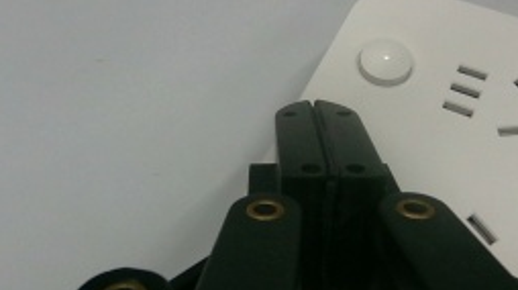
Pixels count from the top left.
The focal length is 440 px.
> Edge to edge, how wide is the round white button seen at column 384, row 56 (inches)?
around 0.6 in
